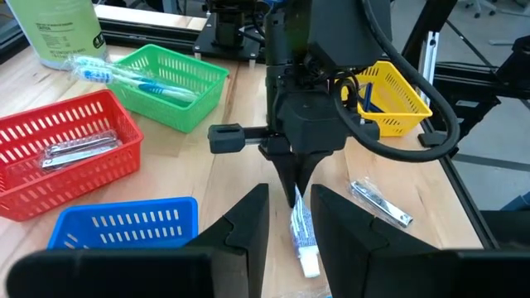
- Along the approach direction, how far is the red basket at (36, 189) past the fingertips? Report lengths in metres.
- About 0.125 metres
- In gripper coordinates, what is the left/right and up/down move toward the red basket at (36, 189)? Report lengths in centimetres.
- Left 22.8 centimetres and down 6.4 centimetres
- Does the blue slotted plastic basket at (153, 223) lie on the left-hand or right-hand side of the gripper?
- Left
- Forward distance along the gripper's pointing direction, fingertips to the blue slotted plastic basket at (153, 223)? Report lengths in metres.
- About 0.120 metres
